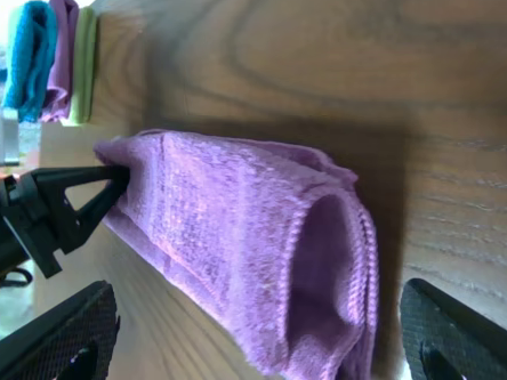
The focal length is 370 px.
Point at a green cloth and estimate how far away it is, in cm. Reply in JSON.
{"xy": [86, 38], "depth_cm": 46.8}
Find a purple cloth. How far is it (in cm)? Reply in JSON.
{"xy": [65, 7], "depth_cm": 46.4}
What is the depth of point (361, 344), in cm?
13.7
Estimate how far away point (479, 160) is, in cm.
11.4
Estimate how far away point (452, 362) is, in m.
0.073
